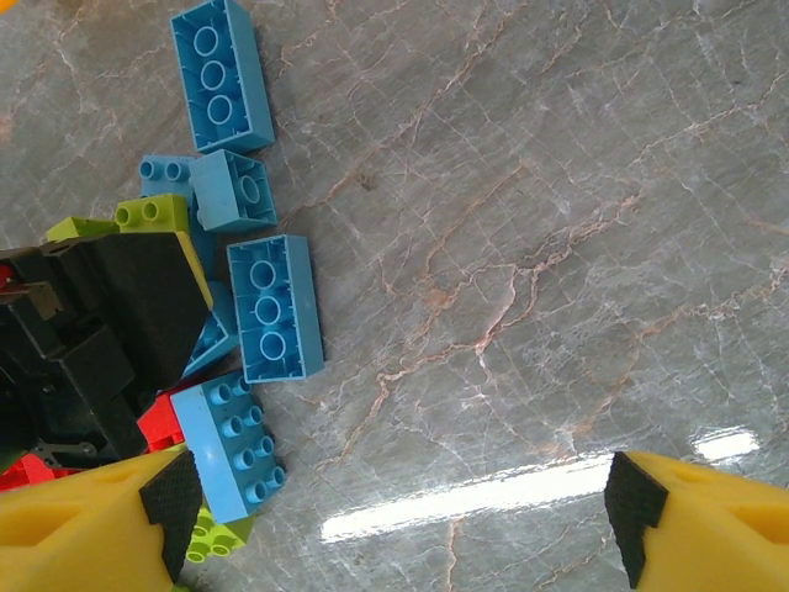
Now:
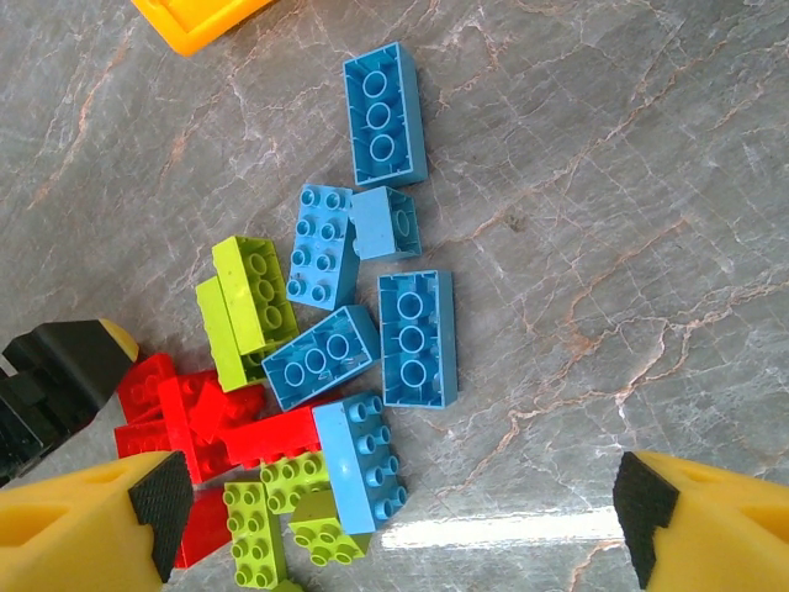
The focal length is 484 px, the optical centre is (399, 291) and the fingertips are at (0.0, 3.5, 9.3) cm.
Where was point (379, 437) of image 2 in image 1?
[248, 418]
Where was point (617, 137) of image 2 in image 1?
[455, 86]
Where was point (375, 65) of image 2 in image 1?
[206, 21]
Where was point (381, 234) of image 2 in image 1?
[224, 202]
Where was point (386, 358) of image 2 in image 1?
[244, 333]
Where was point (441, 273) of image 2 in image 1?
[293, 238]
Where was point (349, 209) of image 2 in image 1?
[191, 177]
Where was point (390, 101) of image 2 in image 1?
[225, 60]
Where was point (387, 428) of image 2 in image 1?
[259, 408]
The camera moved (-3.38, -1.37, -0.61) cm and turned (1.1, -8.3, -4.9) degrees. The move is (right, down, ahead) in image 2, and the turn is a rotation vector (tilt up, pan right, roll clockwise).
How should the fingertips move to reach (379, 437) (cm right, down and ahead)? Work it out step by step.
Same point in image 1: (248, 418)
Lens distortion: small
Without the rotation = (248, 418) rotated by (-1.1, 8.3, 4.9) degrees = (311, 413)
Disparity in x = 311 − 379 = -68 px
Pixels from centre = 311 − 399 = -88 px
Depth = (focal length × move right − pixels from centre × move ahead) ÷ disparity = (484 × (-3.38) − (-88) × (-0.61)) ÷ (-68) = (-1635.92 − 53.68) ÷ (-68) = -1689.6 ÷ (-68) = 24.8 cm
Right of the camera = (x − centre x) × depth ÷ focal length = (379 − 399) × 24.8 ÷ 484 = -1.0 cm
Down from the camera = (y − centre y) × depth ÷ focal length = (437 − 291) × 24.8 ÷ 484 = 7.5 cm
Offset = (right, down, depth) − fingertips = (-1.0, 7.5, 24.8) − (0.0, 3.5, 9.3) = (-1.0, 4.0, 15.5) cm
Between the fingers? no
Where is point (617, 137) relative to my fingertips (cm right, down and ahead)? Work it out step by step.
Same point in image 1: (455, 86)
Lens distortion: small
Without the rotation = (455, 86) rotated by (-1.1, 8.3, 4.9) degrees = (545, 100)
Disparity in x = 545 − 617 = -72 px
Pixels from centre = 545 − 399 = 146 px
Depth = (focal length × move right − pixels from centre × move ahead) ÷ disparity = (484 × (-3.38) − 146 × (-0.61)) ÷ (-72) = (-1635.92 − (-89.06)) ÷ (-72) = -1546.86 ÷ (-72) = 21.5 cm
Right of the camera = (x − centre x) × depth ÷ focal length = (617 − 399) × 21.5 ÷ 484 = 9.7 cm
Down from the camera = (y − centre y) × depth ÷ focal length = (137 − 291) × 21.5 ÷ 484 = -6.8 cm
Offset = (right, down, depth) − fingertips = (9.7, -6.8, 21.5) − (0.0, 3.5, 9.3) = (9.7, -10.3, 12.2) cm
Between the fingers? no
